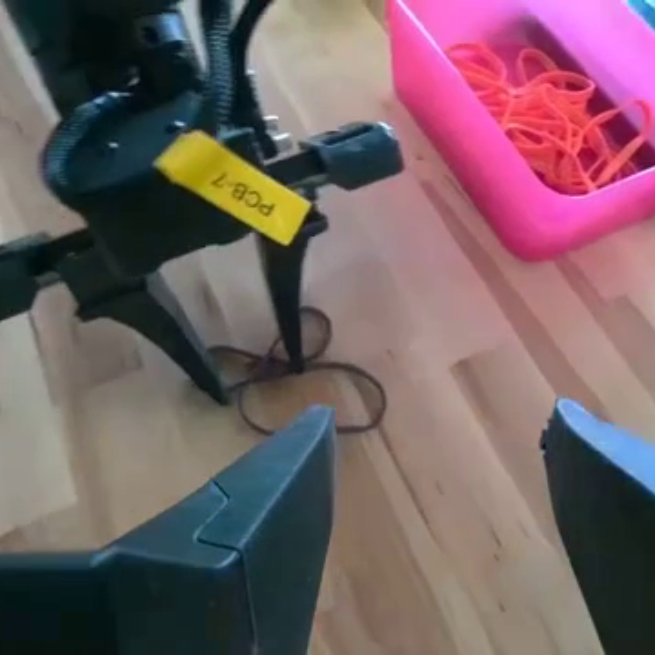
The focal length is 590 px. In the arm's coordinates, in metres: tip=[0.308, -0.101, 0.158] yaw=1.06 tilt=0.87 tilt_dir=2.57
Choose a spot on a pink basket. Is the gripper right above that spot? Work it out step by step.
Pink basket: pixel (588, 33)
Where the gripper would land: (389, 559)
Error right in the image ≈ 0.121 m
Error up in the image ≈ 0.306 m
Image right, in the arm's axes = (cos(yaw), sin(yaw)) = (cos(1.06), sin(1.06)) = (0.489, 0.872)
Image up, in the arm's axes = (-sin(yaw), cos(yaw)) = (-0.872, 0.489)
Move = error right × image right + error up × image up = 0.121 × (0.489, 0.872) + 0.306 × (-0.872, 0.489) = (-0.208, 0.255) m
Target = tip + move = (0.308, -0.101) + (-0.208, 0.255) = (0.100, 0.154) m
Length of the move = √((-0.208)² + 0.255²) = 0.329 m
Lined up (within 0.02 m)? 0.329 ≥ 0.02, so no
